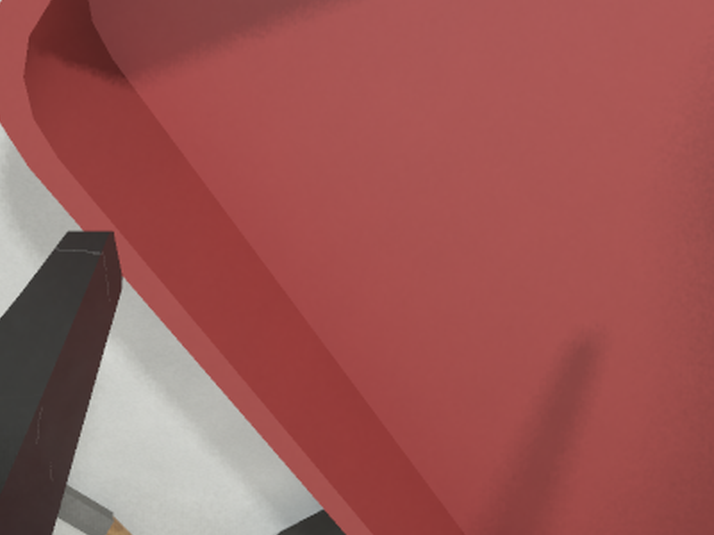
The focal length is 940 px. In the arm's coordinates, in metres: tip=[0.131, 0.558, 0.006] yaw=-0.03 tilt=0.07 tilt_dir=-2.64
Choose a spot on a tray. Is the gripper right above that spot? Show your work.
Tray: pixel (516, 115)
Spot straight below the gripper: (447, 80)
Error right in the picture: about 0.012 m
Error up in the picture: about -0.007 m
Picture right, in the arm's axes = (cos(yaw), sin(yaw)) = (cos(-0.03), sin(-0.03)) = (1.000, -0.030)
Picture up, in the arm's axes = (-sin(yaw), cos(yaw)) = (0.030, 1.000)
Move = error right * picture right + error up * picture up = 0.012 * (1.000, -0.030) + (-0.007) * (0.030, 1.000) = (0.012, -0.007) m
Goal = tip + move = (0.131, 0.558) + (0.012, -0.007) = (0.143, 0.551) m
Length of the move = sqrt(0.012^2 + (-0.007)^2) = 0.014 m
Lined up (within 0.02 m)? 0.014 < 0.02, so yes
